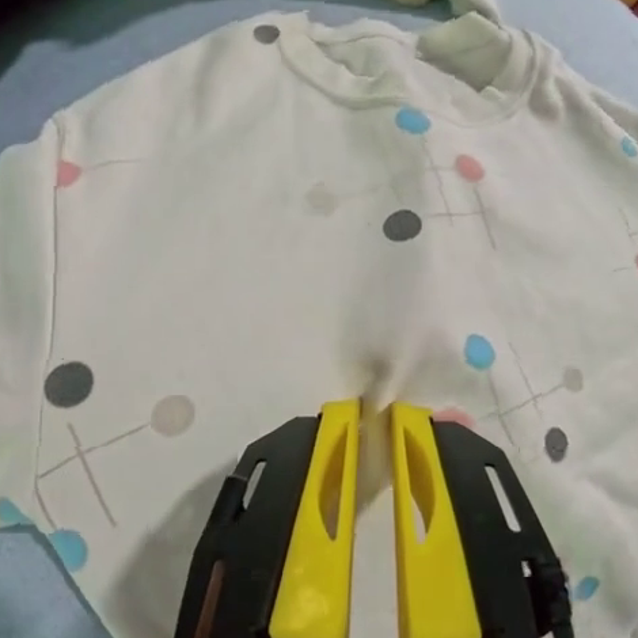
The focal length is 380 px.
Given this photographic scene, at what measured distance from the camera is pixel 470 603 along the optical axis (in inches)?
2.07

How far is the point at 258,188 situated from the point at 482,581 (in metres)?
0.167

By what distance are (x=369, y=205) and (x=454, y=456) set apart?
12.1 cm

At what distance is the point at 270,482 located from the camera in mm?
87

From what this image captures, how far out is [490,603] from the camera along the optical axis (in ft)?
0.170

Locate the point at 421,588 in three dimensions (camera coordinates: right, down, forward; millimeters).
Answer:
(18, 50, 57)

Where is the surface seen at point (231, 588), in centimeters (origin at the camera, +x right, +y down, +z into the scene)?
(-1.9, 5.0, 6.1)

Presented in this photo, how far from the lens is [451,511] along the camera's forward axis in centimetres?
7.5

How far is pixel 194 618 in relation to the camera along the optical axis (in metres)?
0.055

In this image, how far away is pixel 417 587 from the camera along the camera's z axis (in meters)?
0.058

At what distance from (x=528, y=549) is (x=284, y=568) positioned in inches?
2.04

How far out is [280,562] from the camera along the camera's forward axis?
2.59 inches

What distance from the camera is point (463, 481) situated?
0.271 ft

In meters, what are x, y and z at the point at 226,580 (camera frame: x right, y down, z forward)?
(-0.020, 0.050, 0.063)

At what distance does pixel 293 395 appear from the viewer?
0.475ft
